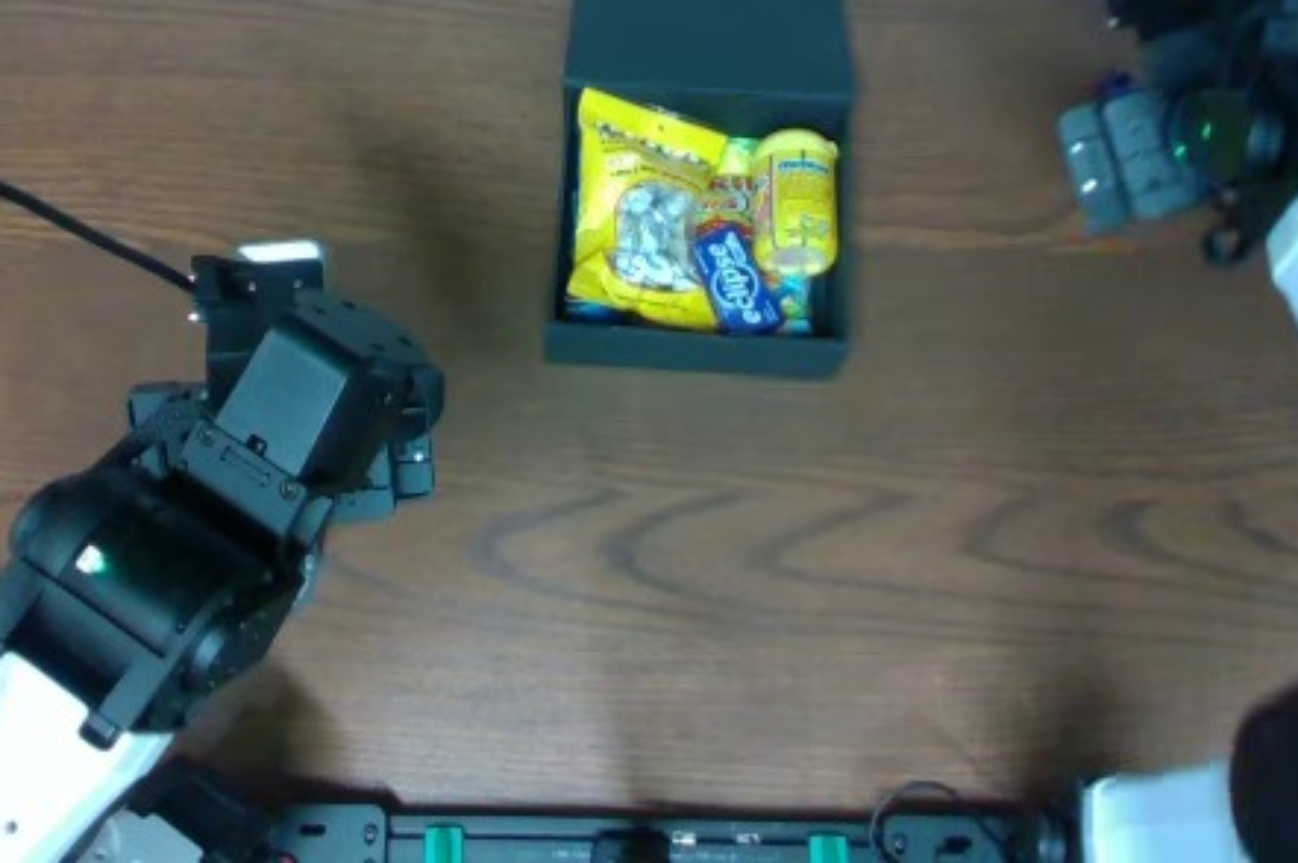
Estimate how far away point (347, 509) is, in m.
0.618
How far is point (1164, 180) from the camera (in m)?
0.689
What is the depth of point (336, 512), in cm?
61.8
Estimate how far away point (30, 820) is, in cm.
41.9
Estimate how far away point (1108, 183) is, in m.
0.715
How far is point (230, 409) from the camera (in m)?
0.481
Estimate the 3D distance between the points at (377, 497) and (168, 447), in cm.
9.6
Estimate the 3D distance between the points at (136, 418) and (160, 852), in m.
0.220
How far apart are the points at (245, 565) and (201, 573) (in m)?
0.016
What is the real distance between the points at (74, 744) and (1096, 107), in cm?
58.1
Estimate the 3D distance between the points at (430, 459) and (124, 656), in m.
0.227
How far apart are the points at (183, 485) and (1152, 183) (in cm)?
50.5
